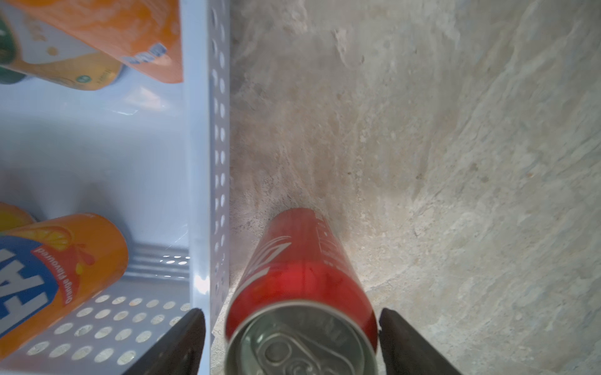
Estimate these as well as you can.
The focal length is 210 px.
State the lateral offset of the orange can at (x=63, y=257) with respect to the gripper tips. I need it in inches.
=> It comes to 6 inches to the left.
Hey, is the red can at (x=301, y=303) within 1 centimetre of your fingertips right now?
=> No.
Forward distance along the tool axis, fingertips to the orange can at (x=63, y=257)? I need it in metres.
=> Still 0.04 metres.
